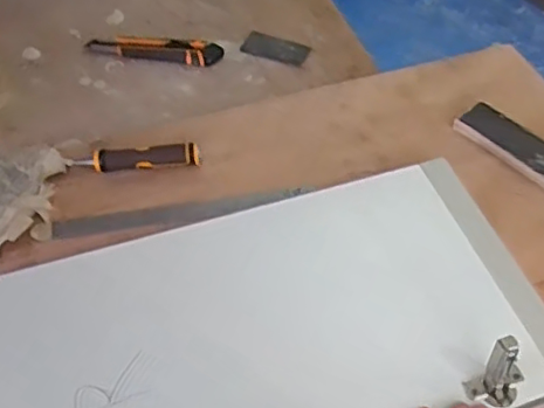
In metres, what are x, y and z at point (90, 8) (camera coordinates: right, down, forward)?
(-0.296, -0.319, 1.119)

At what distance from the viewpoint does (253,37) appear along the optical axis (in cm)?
105.6

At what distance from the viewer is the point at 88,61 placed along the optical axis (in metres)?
1.023

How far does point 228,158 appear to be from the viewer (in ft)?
2.892

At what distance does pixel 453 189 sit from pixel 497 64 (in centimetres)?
30.4

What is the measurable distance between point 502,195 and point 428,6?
177.5cm

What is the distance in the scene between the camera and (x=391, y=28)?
2372 millimetres

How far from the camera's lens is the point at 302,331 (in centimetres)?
68.0

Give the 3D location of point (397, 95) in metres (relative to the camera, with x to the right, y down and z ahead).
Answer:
(0.180, -0.156, 0.962)

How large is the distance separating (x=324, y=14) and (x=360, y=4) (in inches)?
57.31

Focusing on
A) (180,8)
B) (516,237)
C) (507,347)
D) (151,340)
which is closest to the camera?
(507,347)

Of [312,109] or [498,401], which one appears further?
[312,109]

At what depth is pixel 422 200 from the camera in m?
0.783

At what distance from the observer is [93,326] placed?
69.6 cm

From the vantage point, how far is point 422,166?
840 mm

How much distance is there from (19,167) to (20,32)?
1.056 ft

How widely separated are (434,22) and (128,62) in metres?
1.644

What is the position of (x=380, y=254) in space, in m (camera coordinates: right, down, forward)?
(0.119, 0.055, 0.732)

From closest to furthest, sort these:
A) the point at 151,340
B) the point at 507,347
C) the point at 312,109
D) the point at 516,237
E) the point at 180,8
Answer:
the point at 507,347
the point at 151,340
the point at 516,237
the point at 312,109
the point at 180,8

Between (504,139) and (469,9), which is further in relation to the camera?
(469,9)

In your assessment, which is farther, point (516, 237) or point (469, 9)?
point (469, 9)

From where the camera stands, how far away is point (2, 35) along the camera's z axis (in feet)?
3.452

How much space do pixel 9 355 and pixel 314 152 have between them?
0.433 metres
